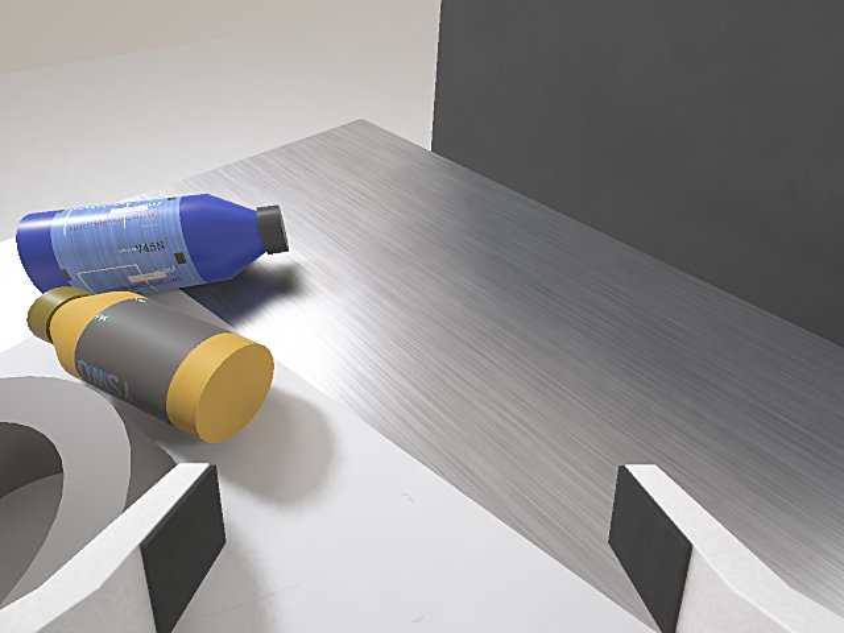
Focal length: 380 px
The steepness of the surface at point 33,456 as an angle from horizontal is 90°.
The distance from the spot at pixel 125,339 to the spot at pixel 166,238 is 7.2 cm.
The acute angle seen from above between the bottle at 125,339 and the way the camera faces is 71°.
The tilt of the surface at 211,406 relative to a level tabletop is 90°.
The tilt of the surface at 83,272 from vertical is 17°.
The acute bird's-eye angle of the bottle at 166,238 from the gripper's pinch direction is 18°.
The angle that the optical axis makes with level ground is 49°.
